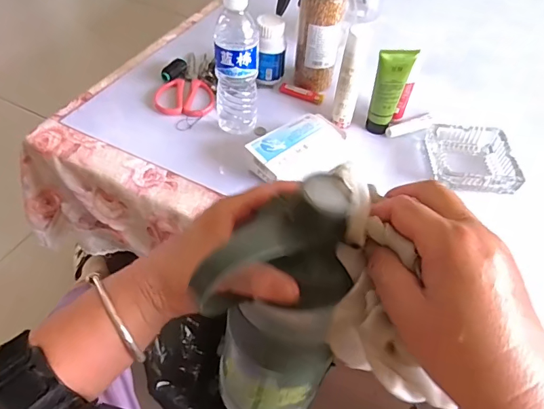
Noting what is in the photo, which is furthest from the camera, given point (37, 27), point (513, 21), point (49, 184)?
point (37, 27)

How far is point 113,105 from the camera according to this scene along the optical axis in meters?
0.722

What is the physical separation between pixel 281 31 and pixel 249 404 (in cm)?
56.5

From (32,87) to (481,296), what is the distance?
245.6cm

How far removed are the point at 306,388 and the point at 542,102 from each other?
0.742 metres

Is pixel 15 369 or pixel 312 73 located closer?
pixel 15 369

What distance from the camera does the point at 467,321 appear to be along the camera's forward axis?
0.197 meters

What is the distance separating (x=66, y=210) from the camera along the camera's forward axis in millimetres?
729

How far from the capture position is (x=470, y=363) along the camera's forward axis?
194 mm

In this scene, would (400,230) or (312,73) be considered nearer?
(400,230)

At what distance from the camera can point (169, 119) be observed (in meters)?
0.712

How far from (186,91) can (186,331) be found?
0.415m

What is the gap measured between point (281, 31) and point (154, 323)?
57.0 cm

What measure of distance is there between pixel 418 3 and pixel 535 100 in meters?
0.354

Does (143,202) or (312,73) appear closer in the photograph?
(143,202)

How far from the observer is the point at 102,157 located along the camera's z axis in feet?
2.128

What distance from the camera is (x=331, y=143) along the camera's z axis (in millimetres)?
625

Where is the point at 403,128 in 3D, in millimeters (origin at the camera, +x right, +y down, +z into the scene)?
(216, -125, 712)

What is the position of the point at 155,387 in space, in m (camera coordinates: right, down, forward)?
(-0.164, 0.258, 0.611)

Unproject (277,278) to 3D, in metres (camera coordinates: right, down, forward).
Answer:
(0.003, 0.043, 0.253)

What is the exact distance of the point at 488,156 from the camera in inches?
27.11

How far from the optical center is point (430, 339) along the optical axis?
0.209m

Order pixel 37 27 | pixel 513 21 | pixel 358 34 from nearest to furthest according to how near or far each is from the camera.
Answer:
pixel 358 34 → pixel 513 21 → pixel 37 27
